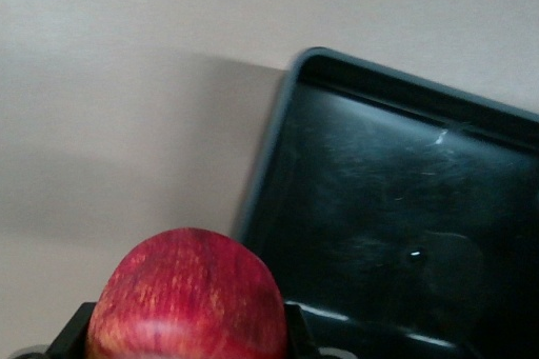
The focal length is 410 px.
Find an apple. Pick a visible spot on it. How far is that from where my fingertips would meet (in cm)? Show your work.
Where the fingertips would meet: pixel (190, 334), depth ≈ 16.4 cm
Apple: pixel (185, 352), depth ≈ 11.3 cm
Forward = object depth − fingertip depth = 11.3 − 16.4 = -5.1 cm
Right of the fingertips ≈ 0.2 cm
Down from the fingertips ≈ -1.5 cm
Straight-line distance = √(forward² + right² + down²) = √((-5.1)² + 0.2² + (-1.5)²) = 5.3 cm
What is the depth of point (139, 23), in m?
0.29
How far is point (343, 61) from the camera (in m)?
0.20
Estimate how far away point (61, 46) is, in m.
0.30
